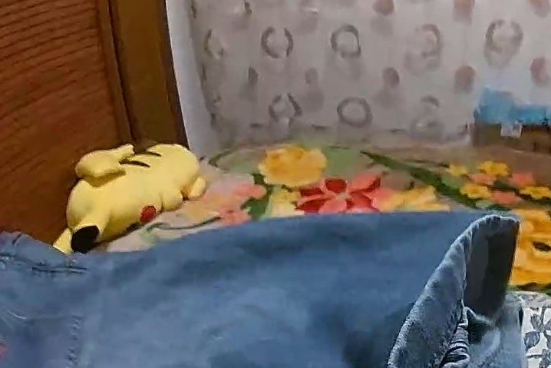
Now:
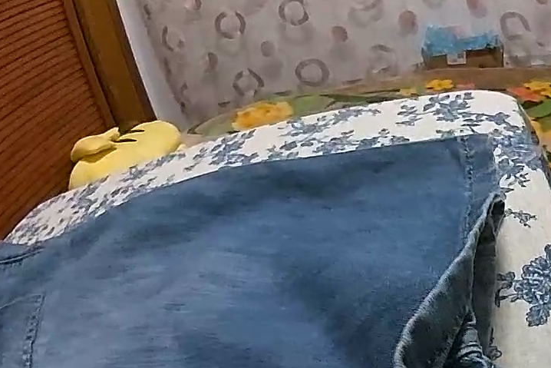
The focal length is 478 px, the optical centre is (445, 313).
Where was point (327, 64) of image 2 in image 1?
[371, 107]
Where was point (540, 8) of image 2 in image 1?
out of view
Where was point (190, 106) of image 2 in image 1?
[221, 119]
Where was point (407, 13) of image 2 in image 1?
[465, 68]
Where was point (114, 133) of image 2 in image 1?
[127, 151]
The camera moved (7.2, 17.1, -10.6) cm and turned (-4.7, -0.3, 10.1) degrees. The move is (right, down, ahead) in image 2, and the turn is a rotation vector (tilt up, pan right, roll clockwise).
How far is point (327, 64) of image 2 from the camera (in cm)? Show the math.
In image 1: (371, 107)
Lens distortion: too large to triangulate
Depth by eye ≈ 195.6 cm
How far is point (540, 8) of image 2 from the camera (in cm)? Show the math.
In image 1: out of view, so can't triangulate
Depth by eye ≈ 177.4 cm
